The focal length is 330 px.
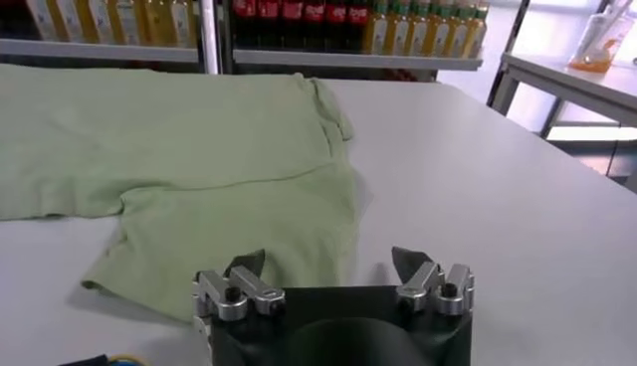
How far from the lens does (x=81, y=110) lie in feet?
1.319

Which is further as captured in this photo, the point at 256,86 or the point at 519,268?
the point at 256,86

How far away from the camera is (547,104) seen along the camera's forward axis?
7.194ft

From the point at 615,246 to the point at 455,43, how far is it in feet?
3.499

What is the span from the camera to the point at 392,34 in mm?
1102

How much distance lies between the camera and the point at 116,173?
0.982 feet

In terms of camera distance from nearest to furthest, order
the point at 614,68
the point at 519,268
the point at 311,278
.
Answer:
the point at 311,278 → the point at 519,268 → the point at 614,68

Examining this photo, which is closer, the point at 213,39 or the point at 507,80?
the point at 213,39

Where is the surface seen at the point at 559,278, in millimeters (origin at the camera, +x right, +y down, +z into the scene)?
(172, 67, 238)

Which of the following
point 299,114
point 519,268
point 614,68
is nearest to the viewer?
point 519,268

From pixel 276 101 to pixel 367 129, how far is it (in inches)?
5.72

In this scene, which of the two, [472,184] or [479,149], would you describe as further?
[479,149]

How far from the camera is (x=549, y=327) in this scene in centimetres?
20.4

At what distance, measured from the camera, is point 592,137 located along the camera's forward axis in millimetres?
2368

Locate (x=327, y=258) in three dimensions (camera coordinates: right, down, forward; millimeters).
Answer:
(4, 49, 229)

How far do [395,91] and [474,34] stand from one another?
789 millimetres

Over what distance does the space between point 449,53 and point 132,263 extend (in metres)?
1.239

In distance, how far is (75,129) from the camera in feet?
1.184

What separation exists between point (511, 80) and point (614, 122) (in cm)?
204.8

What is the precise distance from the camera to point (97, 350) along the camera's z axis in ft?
0.537

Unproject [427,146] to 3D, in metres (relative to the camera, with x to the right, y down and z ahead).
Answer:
(0.129, -0.050, 0.406)

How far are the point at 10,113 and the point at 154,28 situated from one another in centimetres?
72.2

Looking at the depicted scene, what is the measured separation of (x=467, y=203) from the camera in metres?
0.310
